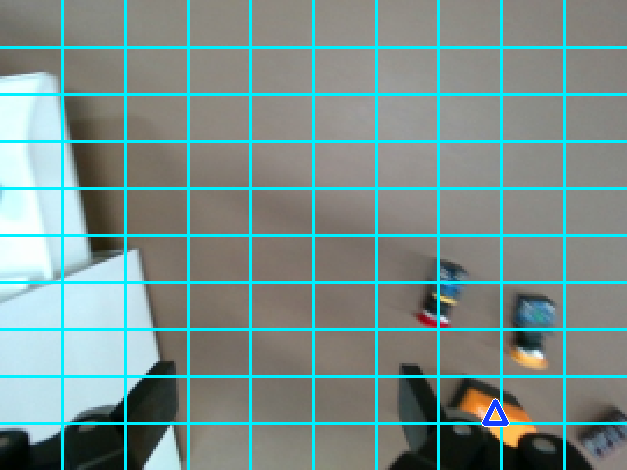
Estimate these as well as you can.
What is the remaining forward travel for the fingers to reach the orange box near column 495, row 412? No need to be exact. 25 cm
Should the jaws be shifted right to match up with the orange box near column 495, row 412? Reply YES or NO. YES
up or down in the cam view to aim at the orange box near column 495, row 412 Down
